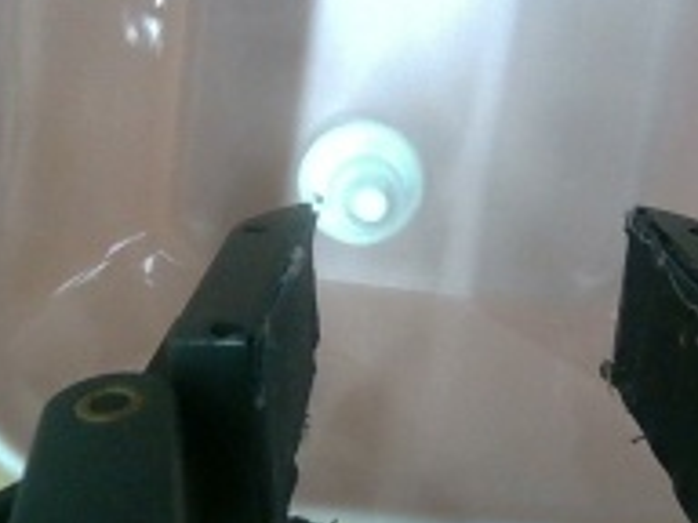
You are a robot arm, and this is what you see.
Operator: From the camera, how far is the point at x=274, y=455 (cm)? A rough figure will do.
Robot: 8 cm.
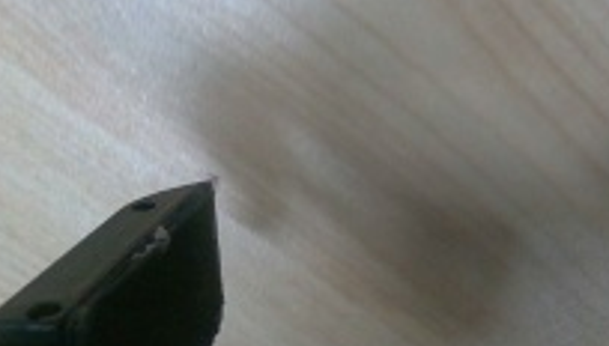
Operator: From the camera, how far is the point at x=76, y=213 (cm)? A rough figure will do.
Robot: 12 cm.
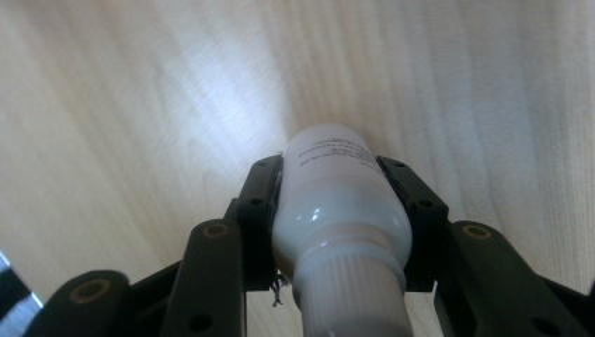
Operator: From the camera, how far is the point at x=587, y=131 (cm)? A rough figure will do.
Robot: 12 cm.
